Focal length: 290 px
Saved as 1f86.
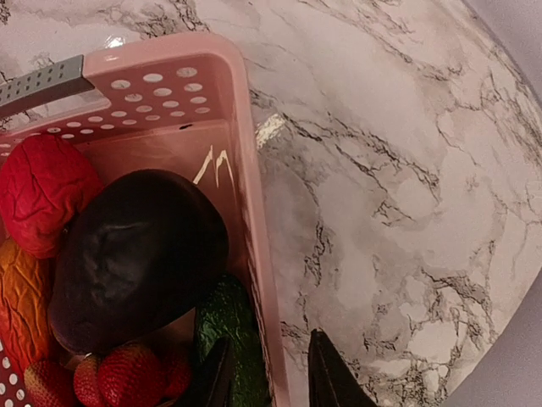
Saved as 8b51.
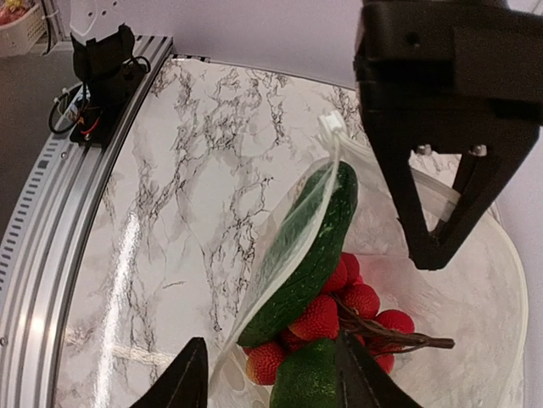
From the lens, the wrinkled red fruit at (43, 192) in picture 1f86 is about 11.2 centimetres away.
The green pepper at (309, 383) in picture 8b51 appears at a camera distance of 15.6 centimetres.
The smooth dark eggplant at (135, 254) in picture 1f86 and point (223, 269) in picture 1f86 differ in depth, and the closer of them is the smooth dark eggplant at (135, 254) in picture 1f86.
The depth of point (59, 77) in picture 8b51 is 44.3 centimetres.
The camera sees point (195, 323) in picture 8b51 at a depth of 29.7 centimetres.
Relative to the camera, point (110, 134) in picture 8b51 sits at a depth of 39.0 centimetres.
